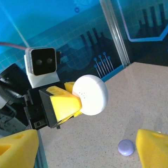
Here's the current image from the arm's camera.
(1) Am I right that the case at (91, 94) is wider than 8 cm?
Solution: no
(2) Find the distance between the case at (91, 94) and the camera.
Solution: roughly 0.154 m
